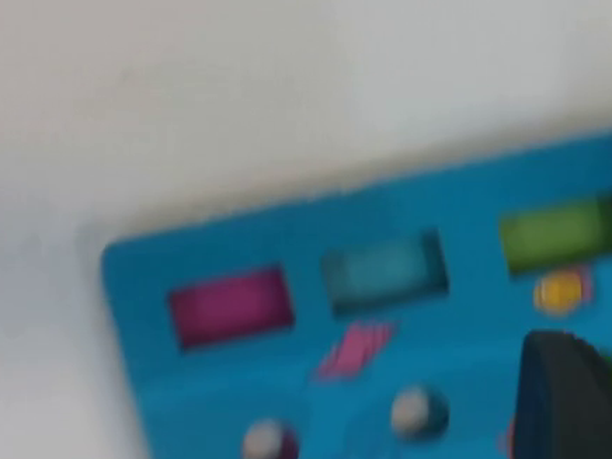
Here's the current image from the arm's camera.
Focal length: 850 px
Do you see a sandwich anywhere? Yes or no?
No
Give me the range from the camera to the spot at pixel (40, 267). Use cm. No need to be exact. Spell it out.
Twenty centimetres
